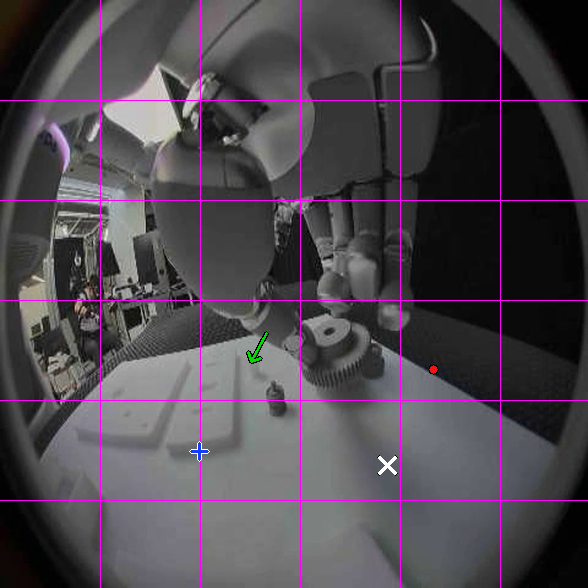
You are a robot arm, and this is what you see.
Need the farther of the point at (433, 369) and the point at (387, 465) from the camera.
The point at (433, 369).
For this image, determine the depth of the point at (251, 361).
About 18.5 cm.
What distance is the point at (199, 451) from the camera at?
About 7.7 cm.
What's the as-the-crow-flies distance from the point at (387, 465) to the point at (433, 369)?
About 10.1 cm.
